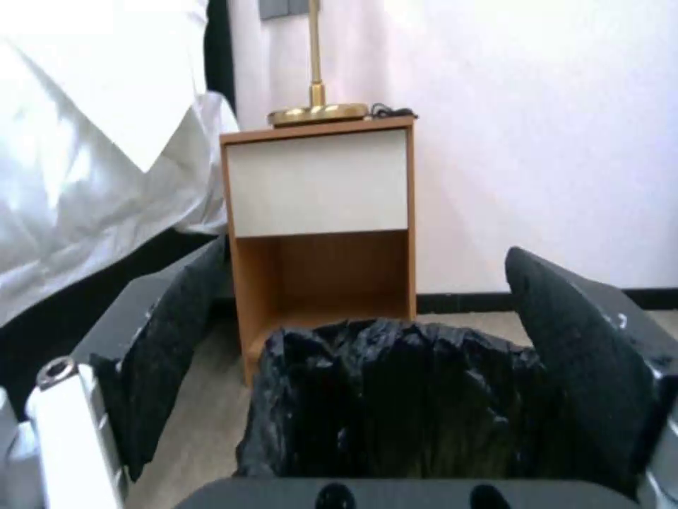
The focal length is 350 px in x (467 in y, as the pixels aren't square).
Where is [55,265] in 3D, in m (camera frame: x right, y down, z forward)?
(-0.310, 0.010, 0.375)

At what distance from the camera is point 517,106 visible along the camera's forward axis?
884 mm

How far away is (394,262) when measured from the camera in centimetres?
100.9

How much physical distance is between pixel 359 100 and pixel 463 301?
0.527 meters

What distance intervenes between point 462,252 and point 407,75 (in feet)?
1.299

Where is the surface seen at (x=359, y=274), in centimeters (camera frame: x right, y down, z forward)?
(6.5, 4.7, 103.3)

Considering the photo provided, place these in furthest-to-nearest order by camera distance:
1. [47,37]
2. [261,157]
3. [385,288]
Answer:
1. [385,288]
2. [261,157]
3. [47,37]

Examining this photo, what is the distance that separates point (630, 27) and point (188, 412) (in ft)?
4.000

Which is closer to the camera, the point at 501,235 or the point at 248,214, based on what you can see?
the point at 248,214

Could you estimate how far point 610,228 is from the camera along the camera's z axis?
91.7cm

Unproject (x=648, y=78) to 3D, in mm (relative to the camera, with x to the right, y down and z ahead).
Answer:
(762, -320, 834)

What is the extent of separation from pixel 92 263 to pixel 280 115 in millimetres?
400

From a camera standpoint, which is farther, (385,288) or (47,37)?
(385,288)

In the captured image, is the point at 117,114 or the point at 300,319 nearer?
the point at 117,114

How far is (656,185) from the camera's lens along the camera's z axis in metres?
0.881

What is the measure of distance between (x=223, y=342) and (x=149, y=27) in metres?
0.715

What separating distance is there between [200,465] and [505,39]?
3.233 ft

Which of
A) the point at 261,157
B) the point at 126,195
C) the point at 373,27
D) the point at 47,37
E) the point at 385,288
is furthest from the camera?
the point at 385,288

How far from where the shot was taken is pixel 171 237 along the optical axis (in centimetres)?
64.5

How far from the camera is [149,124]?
39.8cm

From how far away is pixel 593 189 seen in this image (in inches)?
35.53

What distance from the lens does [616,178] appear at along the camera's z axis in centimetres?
89.0

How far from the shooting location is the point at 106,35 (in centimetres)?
37.5
